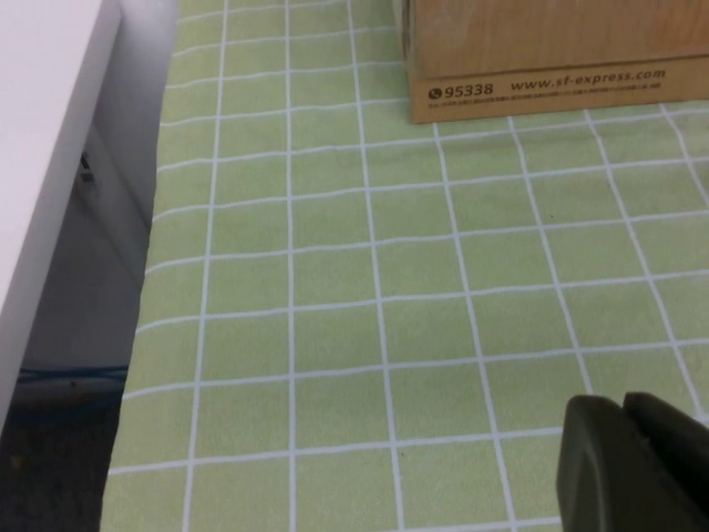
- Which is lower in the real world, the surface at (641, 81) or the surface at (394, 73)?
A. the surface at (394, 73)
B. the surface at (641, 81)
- A.
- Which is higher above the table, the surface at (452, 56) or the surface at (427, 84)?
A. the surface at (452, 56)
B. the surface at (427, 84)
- A.
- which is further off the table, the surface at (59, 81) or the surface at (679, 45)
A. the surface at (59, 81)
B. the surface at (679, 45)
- B.
